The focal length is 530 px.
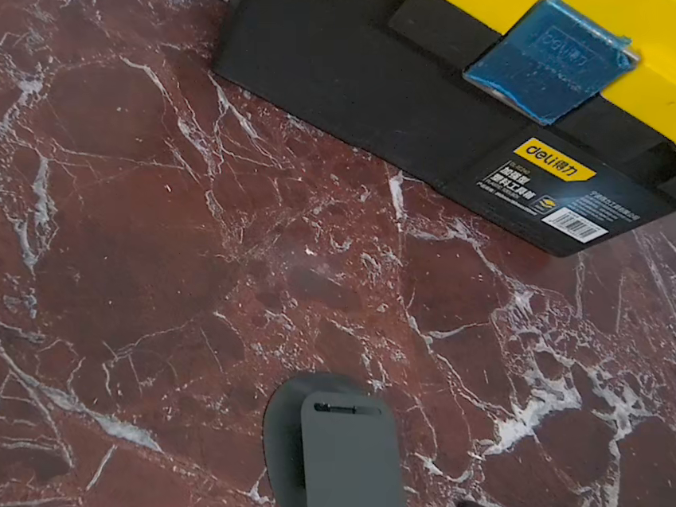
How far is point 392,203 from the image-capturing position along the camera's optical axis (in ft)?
1.403

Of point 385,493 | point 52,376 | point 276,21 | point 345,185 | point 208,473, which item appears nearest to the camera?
point 52,376

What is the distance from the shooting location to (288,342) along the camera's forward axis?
1.061 feet

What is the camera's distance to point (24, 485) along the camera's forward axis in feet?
0.690

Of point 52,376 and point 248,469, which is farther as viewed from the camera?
point 248,469

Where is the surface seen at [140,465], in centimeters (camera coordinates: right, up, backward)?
(-9.3, -9.5, -24.4)

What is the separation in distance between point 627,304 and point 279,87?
0.353 metres

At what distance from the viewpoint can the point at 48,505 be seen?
214mm

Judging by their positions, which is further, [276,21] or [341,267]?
[341,267]

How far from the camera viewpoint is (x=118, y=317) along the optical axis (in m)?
0.264

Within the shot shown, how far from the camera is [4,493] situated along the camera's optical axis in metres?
0.204

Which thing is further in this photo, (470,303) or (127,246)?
(470,303)

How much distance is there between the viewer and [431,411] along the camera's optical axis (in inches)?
14.46

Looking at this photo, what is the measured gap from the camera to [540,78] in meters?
0.345

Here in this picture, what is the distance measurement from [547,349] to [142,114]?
0.334m

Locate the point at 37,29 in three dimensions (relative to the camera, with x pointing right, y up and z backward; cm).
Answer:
(-19.0, 13.6, -30.1)

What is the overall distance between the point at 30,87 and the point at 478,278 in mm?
342

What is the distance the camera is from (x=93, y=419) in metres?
0.238

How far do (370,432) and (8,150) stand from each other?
245 millimetres

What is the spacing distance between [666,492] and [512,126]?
0.267m

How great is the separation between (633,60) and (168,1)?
0.289 m

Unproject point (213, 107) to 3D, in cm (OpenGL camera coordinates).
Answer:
(-8.6, 9.6, -36.2)

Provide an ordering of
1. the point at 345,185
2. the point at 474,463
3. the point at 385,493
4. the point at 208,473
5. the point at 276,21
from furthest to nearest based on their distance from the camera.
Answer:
1. the point at 345,185
2. the point at 474,463
3. the point at 276,21
4. the point at 385,493
5. the point at 208,473
